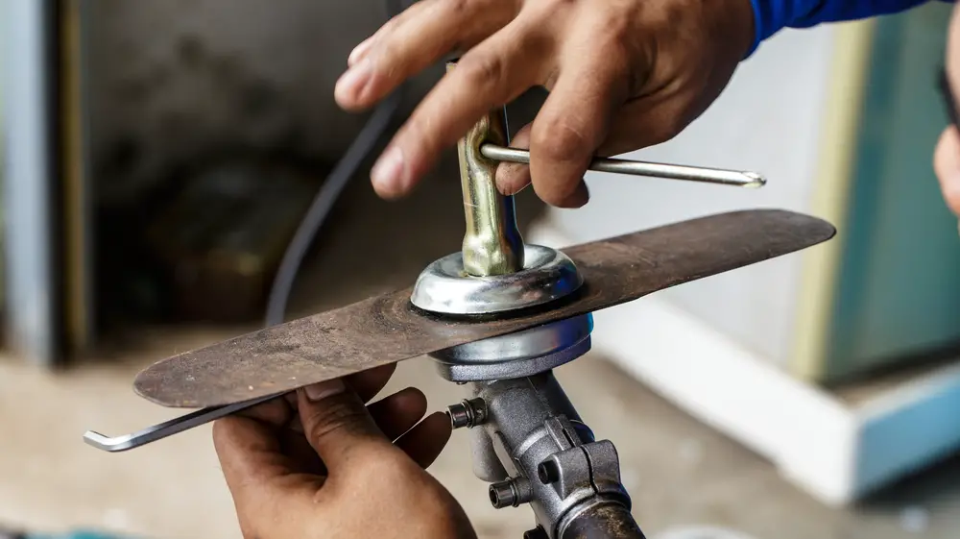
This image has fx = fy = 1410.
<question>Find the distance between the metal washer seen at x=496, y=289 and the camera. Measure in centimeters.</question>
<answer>61.0</answer>
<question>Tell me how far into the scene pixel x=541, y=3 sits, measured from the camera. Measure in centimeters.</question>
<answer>64.4</answer>
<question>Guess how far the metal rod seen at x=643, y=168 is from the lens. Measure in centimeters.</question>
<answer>57.8</answer>
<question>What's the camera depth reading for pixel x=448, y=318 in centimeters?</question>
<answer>61.7</answer>
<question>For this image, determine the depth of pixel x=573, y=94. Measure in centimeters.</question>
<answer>61.4</answer>
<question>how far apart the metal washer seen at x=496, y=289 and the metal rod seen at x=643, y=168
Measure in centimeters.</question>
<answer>8.4</answer>
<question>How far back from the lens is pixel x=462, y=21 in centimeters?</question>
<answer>63.4</answer>
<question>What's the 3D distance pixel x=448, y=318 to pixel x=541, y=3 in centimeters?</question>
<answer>15.1</answer>
